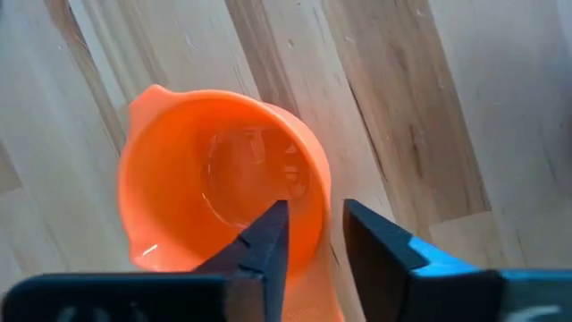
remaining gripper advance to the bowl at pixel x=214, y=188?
4 centimeters.
